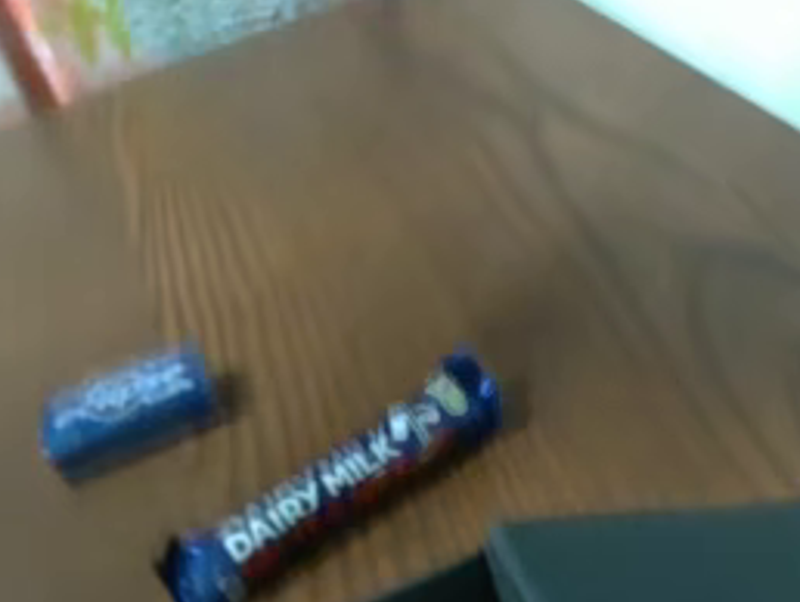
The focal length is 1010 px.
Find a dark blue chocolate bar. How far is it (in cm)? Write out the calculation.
Pixel: (224, 560)
Opposite edges: (175, 597), (488, 379)
Apparent size = √((488 - 175)² + (597 - 379)²) = 381 px
Actual size ≈ 14.4 cm
Depth = focal length · actual size / apparent size = 1010 · 14.4 / 381 = 38.2 cm
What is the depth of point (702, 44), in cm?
64.8
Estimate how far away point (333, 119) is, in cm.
67.1
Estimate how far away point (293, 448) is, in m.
0.433
